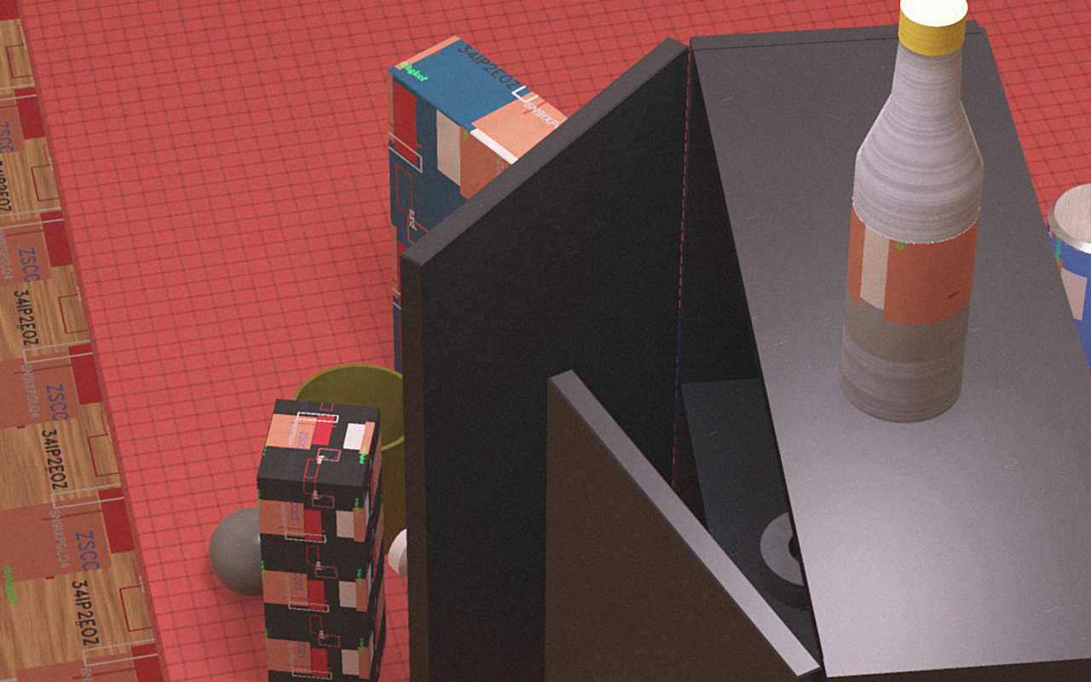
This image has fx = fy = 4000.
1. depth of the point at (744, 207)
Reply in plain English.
Depth: 2.07 metres.
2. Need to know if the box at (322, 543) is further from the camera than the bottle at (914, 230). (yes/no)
yes
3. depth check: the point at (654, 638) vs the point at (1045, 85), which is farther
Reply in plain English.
It would be the point at (1045, 85).
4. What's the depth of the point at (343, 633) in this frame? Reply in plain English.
Maybe 2.42 metres.
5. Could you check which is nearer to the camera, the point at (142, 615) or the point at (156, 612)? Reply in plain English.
That would be the point at (156, 612).
